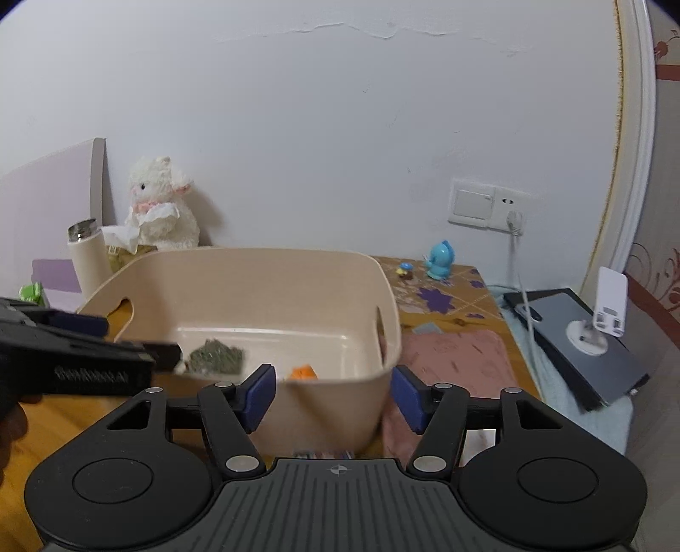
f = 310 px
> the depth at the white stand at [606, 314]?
About 39.6 centimeters.
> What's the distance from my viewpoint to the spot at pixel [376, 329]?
About 32.8 centimeters.
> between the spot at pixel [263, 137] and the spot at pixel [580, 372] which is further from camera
The spot at pixel [263, 137].
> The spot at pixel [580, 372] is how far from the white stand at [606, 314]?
About 10.8 centimeters.
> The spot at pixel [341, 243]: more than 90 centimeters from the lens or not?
No.
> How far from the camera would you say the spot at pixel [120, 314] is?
About 43.6 centimeters.
